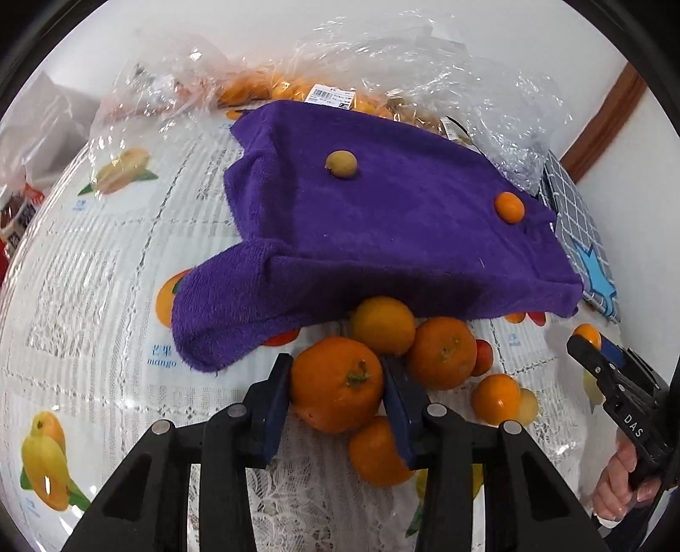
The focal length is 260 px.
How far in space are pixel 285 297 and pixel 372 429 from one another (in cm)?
6.8

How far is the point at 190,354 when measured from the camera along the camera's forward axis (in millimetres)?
102

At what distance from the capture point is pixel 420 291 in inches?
5.40

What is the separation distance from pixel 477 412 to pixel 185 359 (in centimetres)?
16.5

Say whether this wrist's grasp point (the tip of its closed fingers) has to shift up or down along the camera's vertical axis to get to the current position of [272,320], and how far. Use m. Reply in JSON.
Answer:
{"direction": "up", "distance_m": 0.022}

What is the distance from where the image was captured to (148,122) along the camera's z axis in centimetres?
16.5

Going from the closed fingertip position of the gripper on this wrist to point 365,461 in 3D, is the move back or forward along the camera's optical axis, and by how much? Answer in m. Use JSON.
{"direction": "back", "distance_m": 0.037}

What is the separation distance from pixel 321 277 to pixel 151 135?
0.242m

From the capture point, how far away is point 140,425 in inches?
3.49

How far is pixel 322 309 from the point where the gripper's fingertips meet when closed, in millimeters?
28

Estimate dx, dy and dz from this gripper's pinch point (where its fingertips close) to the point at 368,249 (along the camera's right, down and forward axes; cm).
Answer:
(2.2, -6.5, 4.2)

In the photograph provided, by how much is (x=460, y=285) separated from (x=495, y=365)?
76 millimetres

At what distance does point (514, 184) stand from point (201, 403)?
400 mm

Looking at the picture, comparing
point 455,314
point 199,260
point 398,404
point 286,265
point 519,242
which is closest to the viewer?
point 398,404

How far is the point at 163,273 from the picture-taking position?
0.423 ft

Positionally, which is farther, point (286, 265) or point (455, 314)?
point (455, 314)

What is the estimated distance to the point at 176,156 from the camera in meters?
0.180

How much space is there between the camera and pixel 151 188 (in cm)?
15.6

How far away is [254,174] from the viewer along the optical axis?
13.8 cm

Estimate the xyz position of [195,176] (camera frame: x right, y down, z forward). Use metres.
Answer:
(-0.113, -0.095, 0.173)

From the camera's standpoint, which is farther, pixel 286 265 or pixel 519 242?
pixel 519 242

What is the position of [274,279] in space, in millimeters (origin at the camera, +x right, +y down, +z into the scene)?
(-26, -6, 108)

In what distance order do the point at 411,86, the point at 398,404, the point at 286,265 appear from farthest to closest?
the point at 411,86, the point at 286,265, the point at 398,404

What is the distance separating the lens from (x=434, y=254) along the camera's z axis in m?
0.188

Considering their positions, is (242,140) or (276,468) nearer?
(276,468)

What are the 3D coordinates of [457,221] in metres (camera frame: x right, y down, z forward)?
(0.114, -0.069, 0.221)

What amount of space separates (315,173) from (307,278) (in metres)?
0.127
